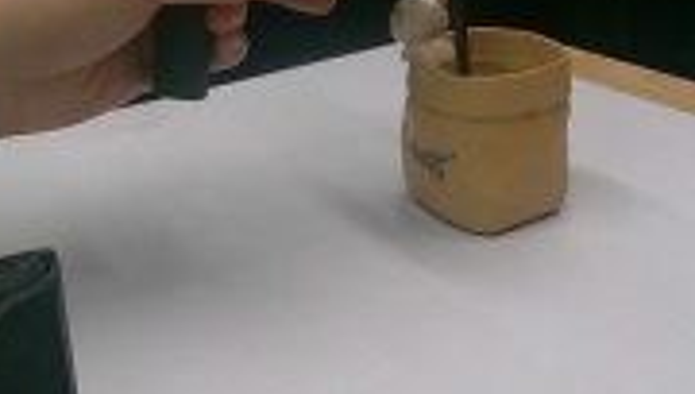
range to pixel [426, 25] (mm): 380
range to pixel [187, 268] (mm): 381
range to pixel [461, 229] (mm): 393
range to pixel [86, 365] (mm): 320
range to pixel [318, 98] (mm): 582
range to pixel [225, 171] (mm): 477
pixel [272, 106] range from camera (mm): 572
